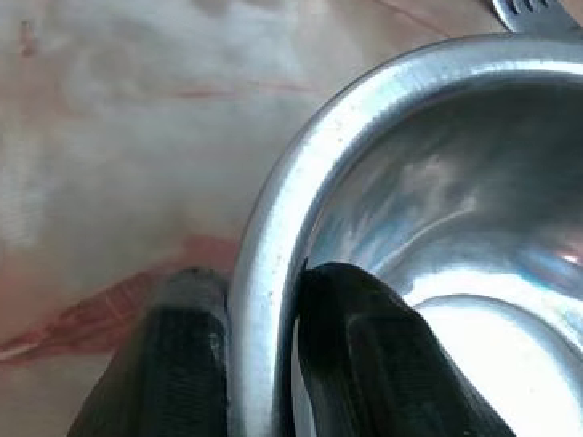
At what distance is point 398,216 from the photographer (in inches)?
5.39

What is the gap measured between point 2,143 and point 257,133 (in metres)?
0.061

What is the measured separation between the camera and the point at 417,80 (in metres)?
0.102

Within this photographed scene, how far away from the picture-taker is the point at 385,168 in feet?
0.391

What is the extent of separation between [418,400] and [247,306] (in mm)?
24

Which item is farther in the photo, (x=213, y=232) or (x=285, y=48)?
(x=285, y=48)

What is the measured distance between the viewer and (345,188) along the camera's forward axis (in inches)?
4.32

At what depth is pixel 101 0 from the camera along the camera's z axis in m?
0.178

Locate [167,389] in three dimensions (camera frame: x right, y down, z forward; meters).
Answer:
(-0.012, 0.017, 0.062)

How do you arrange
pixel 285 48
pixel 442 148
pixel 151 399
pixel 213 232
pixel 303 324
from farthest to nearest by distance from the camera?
pixel 285 48
pixel 213 232
pixel 442 148
pixel 303 324
pixel 151 399

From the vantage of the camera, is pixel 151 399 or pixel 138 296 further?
pixel 138 296

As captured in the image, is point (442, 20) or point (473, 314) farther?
point (442, 20)

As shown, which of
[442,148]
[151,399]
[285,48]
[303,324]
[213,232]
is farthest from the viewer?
[285,48]

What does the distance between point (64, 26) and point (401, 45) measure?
93 mm

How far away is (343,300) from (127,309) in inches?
2.55

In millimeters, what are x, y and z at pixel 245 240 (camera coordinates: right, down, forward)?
(-6, 3, 87)

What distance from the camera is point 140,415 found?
0.195 ft

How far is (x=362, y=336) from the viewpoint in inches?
2.86

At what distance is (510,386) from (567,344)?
0.017 meters

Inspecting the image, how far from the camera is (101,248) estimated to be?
0.448 feet

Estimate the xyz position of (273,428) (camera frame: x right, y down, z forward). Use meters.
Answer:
(-0.002, 0.024, 0.073)

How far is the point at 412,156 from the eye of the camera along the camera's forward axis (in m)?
0.121

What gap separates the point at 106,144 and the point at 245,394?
95mm
